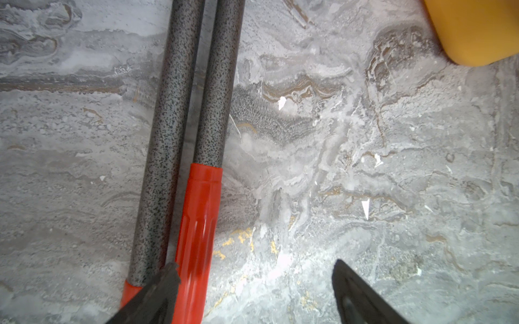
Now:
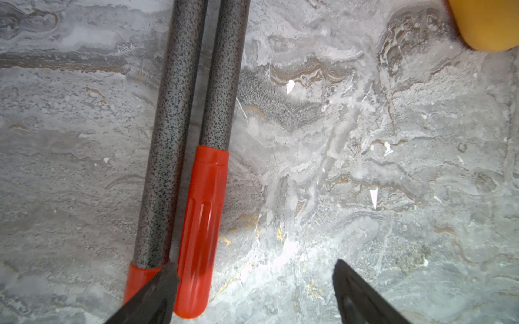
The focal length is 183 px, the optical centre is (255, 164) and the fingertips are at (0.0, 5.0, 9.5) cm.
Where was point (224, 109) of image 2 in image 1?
[217, 128]
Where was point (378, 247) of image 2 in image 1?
[372, 257]
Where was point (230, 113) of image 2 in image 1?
[223, 131]
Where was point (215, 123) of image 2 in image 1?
[208, 141]
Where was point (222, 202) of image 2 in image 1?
[216, 218]
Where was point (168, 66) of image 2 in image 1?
[163, 88]
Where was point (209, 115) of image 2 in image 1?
[203, 134]
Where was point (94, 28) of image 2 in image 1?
[92, 51]
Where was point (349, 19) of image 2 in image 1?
[337, 37]
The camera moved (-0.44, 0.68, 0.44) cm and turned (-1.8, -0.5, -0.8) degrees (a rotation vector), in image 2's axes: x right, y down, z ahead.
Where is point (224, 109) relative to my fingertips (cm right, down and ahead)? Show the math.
In image 1: (217, 128)
Lens distortion: small, but non-square pixels can throw off triangulation
Depth ~ 12.8 cm
Right of the camera ~ -2.2 cm
Down from the camera ~ -3.7 cm
From the fingertips = (right, down, depth) - fingertips = (-2.2, -3.7, 12.8) - (0.0, 5.0, 9.5) = (-2.2, -8.7, 3.3) cm
Between the fingers? no
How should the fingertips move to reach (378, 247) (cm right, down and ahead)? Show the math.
In image 1: (372, 257)
Lens distortion: small
Corrected for the turn = (372, 257) rotated by (1.8, 0.5, 0.8) degrees = (371, 252)
Shift in x = 371 - 378 = -7 px, too small to triangulate
Depth ~ 18.0 cm
Right of the camera ~ 12.2 cm
Down from the camera ~ 7.6 cm
From the fingertips = (right, down, depth) - fingertips = (12.2, 7.6, 18.0) - (0.0, 5.0, 9.5) = (12.2, 2.6, 8.5) cm
Between the fingers? no
